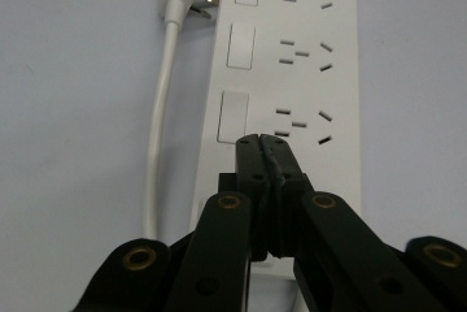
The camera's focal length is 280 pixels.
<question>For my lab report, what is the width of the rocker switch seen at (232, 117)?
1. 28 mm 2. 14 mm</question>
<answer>2</answer>
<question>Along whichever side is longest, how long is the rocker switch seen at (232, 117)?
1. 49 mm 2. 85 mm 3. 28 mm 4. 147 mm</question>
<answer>3</answer>
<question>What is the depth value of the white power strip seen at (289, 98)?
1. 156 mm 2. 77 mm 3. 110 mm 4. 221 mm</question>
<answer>1</answer>
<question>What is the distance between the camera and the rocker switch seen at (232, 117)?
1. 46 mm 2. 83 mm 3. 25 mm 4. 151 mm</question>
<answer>4</answer>
